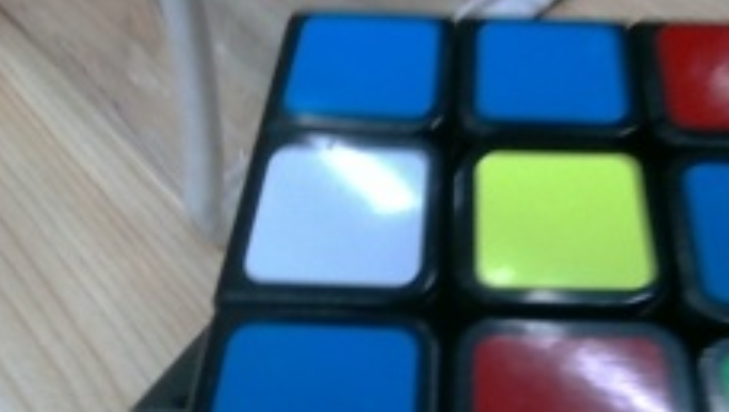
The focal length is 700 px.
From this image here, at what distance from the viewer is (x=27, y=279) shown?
0.13m

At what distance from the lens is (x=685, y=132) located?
6.0 centimetres

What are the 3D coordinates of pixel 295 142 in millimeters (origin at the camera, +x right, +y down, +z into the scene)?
(-6, -6, 65)

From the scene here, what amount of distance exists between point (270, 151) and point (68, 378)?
7.4 centimetres

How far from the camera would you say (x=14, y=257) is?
13.4 cm

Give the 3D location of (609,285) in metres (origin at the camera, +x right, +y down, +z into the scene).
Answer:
(0.020, 0.006, 0.054)

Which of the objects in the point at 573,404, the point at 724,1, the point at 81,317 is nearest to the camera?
the point at 573,404

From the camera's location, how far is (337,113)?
0.07 m

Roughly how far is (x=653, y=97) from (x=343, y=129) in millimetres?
29

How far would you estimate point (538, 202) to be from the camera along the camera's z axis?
0.06 m

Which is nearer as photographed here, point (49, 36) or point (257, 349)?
point (257, 349)

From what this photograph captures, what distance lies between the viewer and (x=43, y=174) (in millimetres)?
146

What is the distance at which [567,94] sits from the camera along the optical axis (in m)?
0.07

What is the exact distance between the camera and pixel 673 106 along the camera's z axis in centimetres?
6.2

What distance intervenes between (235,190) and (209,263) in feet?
0.05

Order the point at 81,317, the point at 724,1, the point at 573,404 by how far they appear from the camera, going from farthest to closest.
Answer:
the point at 724,1 > the point at 81,317 > the point at 573,404

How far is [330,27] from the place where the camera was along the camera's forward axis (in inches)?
2.83

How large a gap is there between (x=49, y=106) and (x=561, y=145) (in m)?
0.13

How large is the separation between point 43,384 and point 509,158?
9.2cm

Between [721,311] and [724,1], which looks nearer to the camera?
[721,311]

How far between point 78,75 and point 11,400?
73 millimetres

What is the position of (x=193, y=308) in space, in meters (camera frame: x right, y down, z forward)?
(-0.029, 0.018, 0.124)
